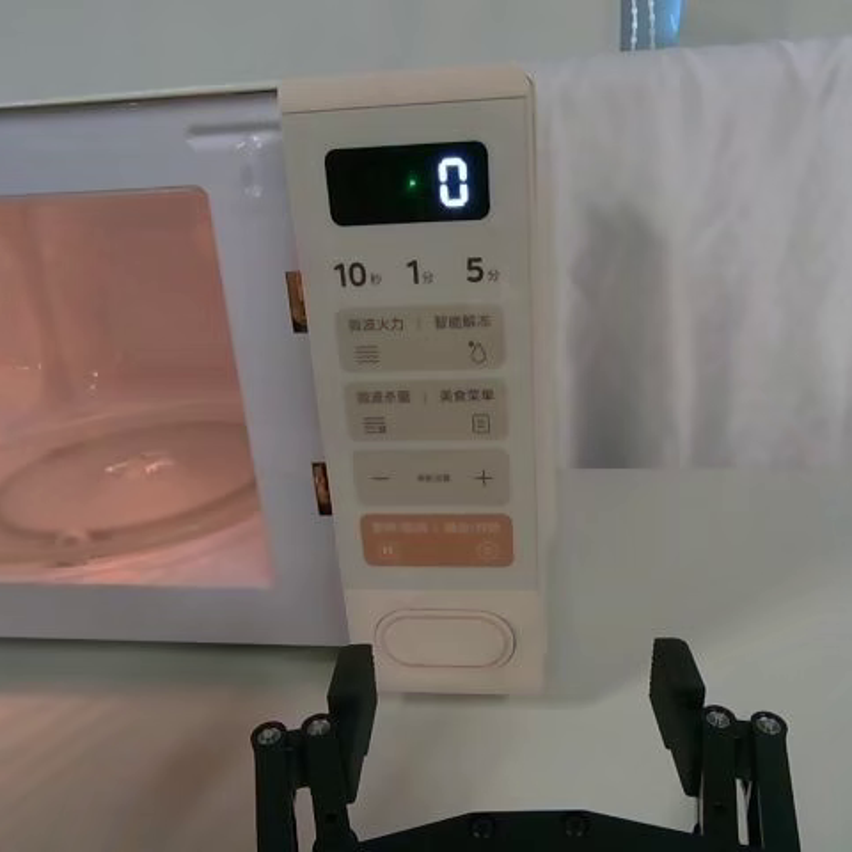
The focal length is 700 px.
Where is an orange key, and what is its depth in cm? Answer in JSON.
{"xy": [441, 542], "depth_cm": 27.0}
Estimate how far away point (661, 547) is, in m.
0.43
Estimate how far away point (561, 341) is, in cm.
58.5
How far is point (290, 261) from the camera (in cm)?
23.9
